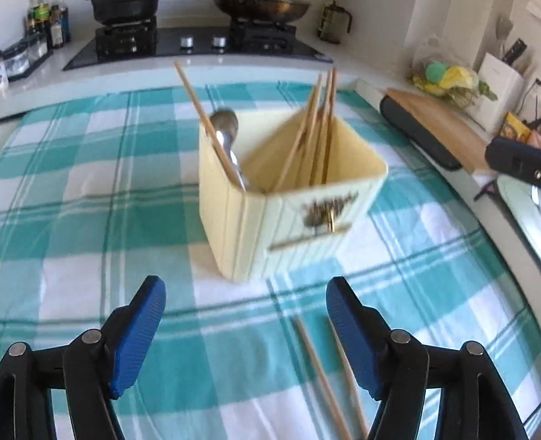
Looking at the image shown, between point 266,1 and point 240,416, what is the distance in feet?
2.804

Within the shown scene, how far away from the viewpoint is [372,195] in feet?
0.828

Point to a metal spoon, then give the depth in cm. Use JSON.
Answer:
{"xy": [226, 131], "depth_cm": 26.1}

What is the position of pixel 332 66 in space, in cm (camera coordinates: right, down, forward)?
(18.2, -42.6, 68.5)

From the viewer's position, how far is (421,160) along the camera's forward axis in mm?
529

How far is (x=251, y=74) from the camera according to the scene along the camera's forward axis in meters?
0.585

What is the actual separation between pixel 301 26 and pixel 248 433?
133.3 centimetres

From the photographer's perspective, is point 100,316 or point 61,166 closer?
point 100,316

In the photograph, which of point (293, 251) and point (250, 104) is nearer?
point (293, 251)

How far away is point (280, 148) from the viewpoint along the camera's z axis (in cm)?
31.9

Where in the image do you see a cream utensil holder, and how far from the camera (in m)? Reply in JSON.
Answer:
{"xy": [292, 226], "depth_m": 0.230}

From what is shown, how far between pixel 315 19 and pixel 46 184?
3.999ft

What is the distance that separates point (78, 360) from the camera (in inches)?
2.27

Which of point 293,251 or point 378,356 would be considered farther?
point 293,251

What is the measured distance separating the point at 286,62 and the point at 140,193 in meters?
0.525

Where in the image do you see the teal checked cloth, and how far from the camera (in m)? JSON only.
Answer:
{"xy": [67, 199], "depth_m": 0.303}

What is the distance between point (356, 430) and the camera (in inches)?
7.65

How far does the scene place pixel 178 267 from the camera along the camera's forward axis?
278mm

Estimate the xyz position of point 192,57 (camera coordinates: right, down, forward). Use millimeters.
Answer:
(-183, -395, 573)

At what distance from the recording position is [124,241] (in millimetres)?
283
